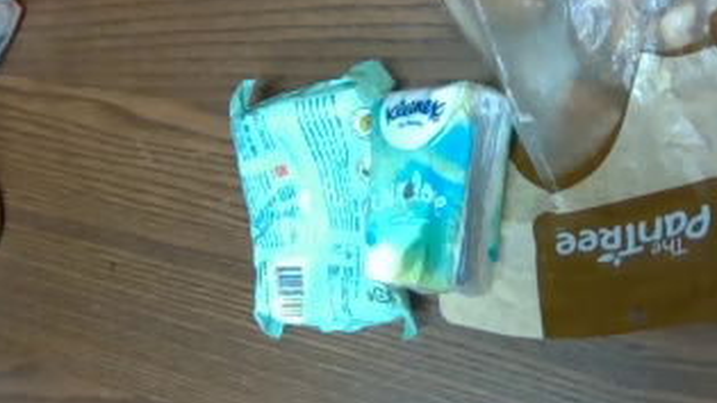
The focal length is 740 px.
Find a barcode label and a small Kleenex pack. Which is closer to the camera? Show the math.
Barcode label: pixel (290, 272), depth ≈ 33.4 cm
Small Kleenex pack: pixel (442, 140), depth ≈ 26.0 cm
Compare the depths: 26.0 < 33.4
Closer to the camera: small Kleenex pack
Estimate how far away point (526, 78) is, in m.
0.272
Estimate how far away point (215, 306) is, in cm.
37.8
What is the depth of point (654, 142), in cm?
25.8
